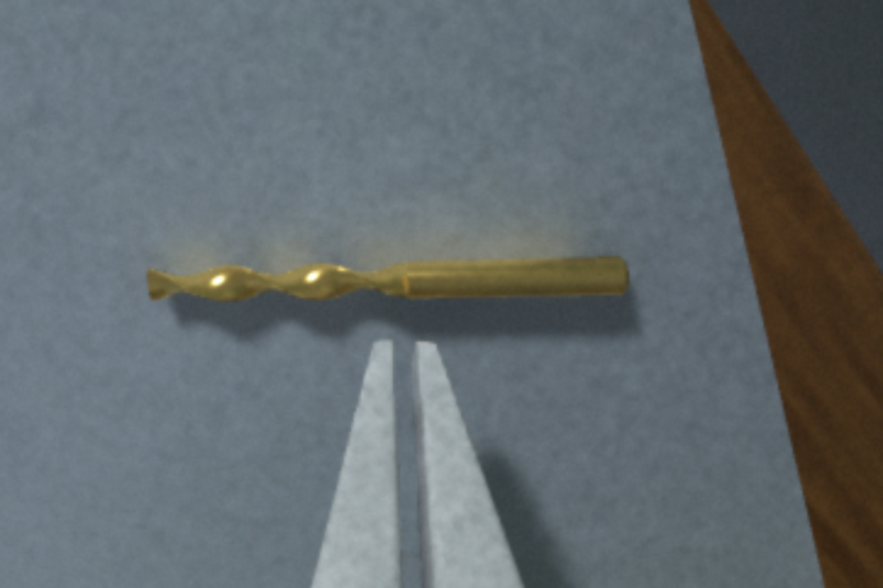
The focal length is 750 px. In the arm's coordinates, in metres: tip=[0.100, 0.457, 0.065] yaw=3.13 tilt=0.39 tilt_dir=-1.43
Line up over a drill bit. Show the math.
Drill bit: at (408, 279)
Where the gripper would land: (402, 300)
Gap right in the image ≈ 0.000 m
Gap up in the image ≈ 0.008 m
Image right, in the arm's axes = (cos(yaw), sin(yaw)) = (cos(3.13), sin(3.13)) = (-1.000, 0.012)
Image up, in the arm's axes = (-sin(yaw), cos(yaw)) = (-0.012, -1.000)
Move = gap right × image right + gap up × image up = 0.000 × (-1.000, 0.012) + 0.008 × (-0.012, -1.000) = (0.000, -0.008) m
Goal = tip + move = (0.100, 0.457) + (0.000, -0.008) = (0.100, 0.449) m
Length of the move = √(0.000² + (-0.008)²) = 0.008 m
Lined up before the move (within 0.02 m)? 0.008 < 0.02, so yes
